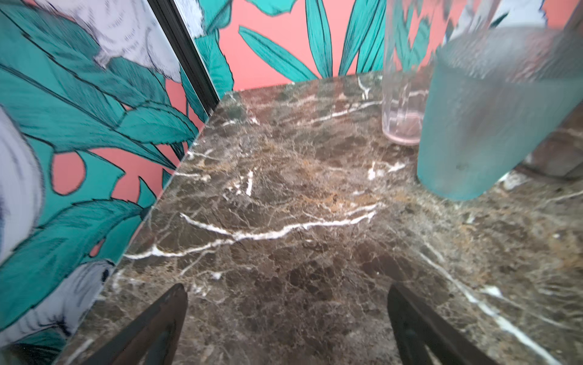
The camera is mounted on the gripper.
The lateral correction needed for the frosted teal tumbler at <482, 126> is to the right.
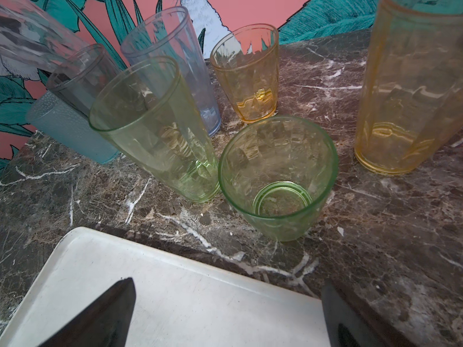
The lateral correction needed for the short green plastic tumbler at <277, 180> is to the right.
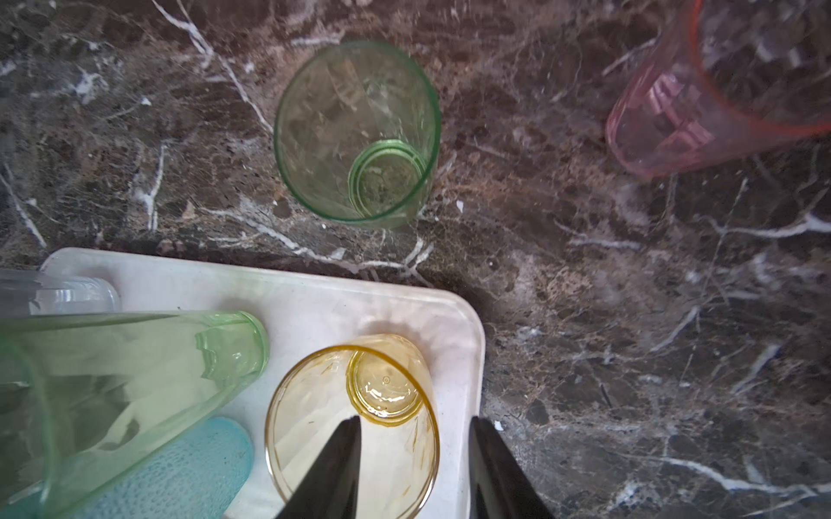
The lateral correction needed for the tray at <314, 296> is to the left.
